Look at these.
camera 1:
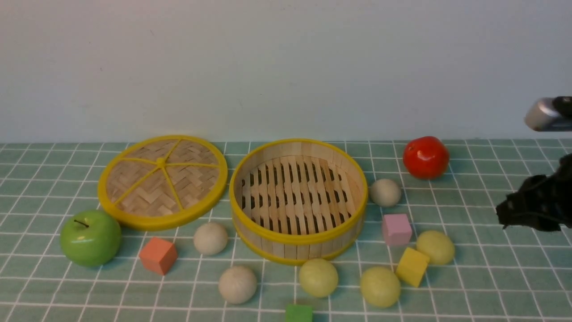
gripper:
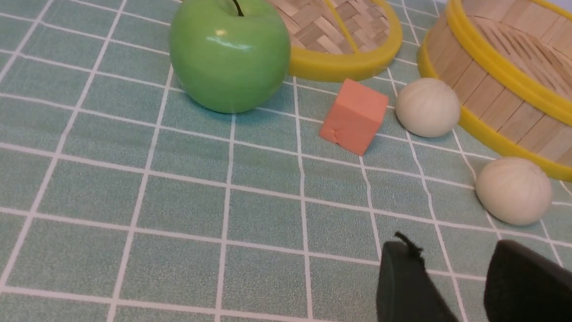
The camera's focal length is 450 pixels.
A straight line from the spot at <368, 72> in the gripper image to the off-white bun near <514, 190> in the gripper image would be 156 millimetres long.
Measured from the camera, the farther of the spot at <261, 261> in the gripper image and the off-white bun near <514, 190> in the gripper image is the off-white bun near <514, 190> in the gripper image.
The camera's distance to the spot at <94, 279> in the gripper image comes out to 208 millimetres.
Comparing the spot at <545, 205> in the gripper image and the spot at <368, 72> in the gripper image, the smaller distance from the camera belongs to the spot at <545, 205> in the gripper image.
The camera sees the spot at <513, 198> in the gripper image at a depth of 313 millimetres.
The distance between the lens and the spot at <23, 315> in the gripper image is 188 millimetres.
